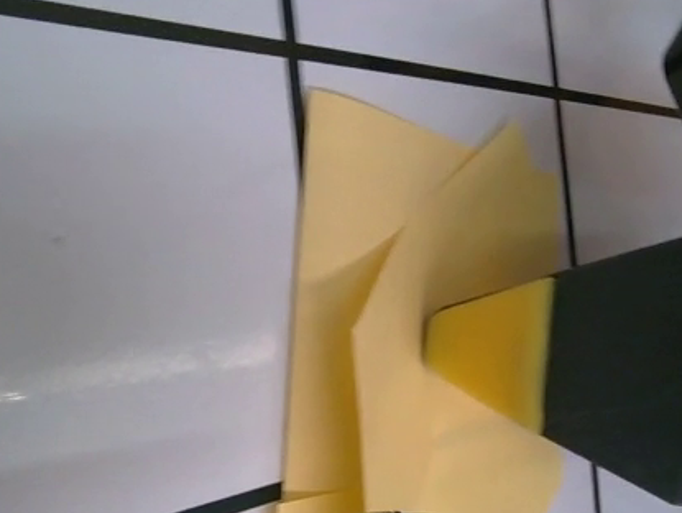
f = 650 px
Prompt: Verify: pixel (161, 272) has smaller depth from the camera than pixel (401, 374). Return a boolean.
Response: true

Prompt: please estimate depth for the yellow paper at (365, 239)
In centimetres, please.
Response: 16.3 centimetres

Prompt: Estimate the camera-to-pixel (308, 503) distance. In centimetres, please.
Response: 14.6 centimetres

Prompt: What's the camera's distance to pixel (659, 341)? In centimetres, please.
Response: 13.1 centimetres

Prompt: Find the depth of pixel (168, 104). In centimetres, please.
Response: 13.9 centimetres

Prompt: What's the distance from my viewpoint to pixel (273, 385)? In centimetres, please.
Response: 14.5 centimetres

